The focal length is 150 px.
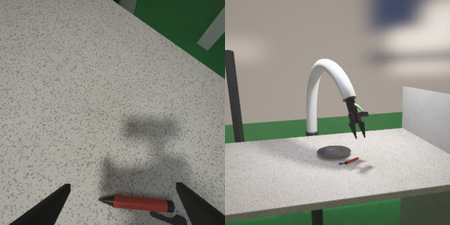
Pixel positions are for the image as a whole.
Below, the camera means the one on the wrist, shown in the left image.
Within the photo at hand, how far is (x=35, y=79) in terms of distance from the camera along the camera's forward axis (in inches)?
9.94

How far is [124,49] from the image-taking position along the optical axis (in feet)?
0.99

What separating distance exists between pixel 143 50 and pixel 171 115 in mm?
151

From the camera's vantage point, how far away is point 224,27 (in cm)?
125.2

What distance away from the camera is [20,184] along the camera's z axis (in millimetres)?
194

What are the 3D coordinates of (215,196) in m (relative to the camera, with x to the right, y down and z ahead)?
(0.156, 0.128, 0.207)

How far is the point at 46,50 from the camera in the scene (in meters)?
0.28

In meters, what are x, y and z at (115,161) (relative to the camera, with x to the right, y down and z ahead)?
(0.005, 0.070, 0.214)

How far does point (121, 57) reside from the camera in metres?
0.29

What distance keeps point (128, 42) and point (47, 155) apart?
0.26 meters

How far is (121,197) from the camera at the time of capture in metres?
0.18

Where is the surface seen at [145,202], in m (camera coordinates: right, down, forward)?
(0.043, 0.115, 0.184)

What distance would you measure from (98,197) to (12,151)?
127 millimetres

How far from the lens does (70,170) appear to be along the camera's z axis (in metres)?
0.20

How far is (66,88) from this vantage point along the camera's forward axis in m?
0.25

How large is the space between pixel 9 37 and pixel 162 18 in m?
1.78

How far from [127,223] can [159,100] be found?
193 mm
